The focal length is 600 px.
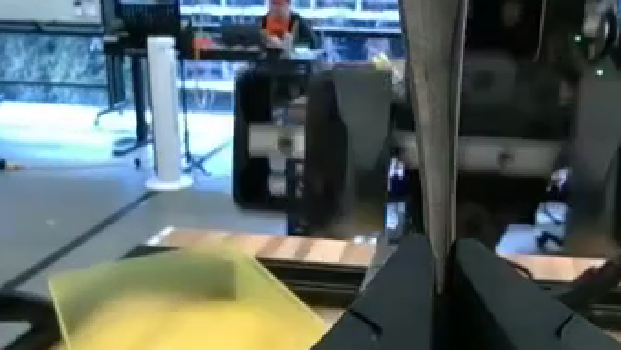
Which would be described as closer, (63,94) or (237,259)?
(237,259)

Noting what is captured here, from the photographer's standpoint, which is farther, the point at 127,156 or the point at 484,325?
the point at 127,156

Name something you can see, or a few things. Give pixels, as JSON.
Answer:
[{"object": "dark fork", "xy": [427, 30]}]

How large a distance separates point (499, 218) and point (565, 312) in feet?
0.486

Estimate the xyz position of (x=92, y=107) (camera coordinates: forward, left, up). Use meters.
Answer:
(5.068, 1.743, 0.553)

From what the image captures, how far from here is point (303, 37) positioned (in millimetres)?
4417

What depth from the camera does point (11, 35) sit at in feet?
16.540

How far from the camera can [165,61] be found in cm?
349.5

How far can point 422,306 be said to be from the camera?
7.6 centimetres

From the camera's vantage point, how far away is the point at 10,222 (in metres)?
3.190

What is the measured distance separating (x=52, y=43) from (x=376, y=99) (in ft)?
17.494

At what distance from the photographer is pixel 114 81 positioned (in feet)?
16.353

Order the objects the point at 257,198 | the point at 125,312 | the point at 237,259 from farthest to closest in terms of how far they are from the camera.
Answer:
the point at 237,259 > the point at 125,312 > the point at 257,198

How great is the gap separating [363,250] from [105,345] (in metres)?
0.336

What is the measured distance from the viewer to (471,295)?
0.271 feet

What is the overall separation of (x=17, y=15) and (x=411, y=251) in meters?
5.600

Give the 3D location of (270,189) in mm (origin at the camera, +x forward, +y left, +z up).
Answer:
(215, 13, -5)

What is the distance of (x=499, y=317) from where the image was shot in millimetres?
72
